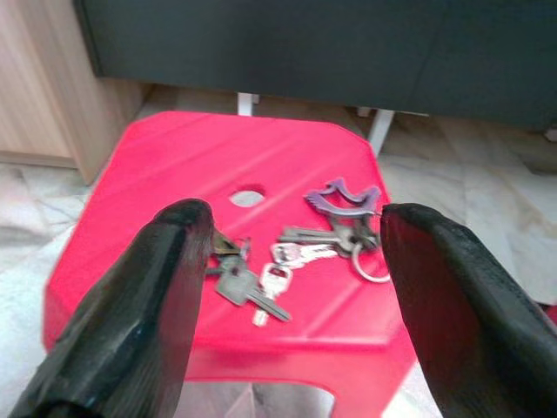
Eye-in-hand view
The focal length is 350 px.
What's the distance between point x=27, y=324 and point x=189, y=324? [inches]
29.6 inches
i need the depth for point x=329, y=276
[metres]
0.254 metres
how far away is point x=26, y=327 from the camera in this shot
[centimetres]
64.8 centimetres
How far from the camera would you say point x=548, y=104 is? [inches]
33.3 inches
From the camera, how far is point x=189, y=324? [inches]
3.1 inches
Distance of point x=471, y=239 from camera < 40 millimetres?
nope
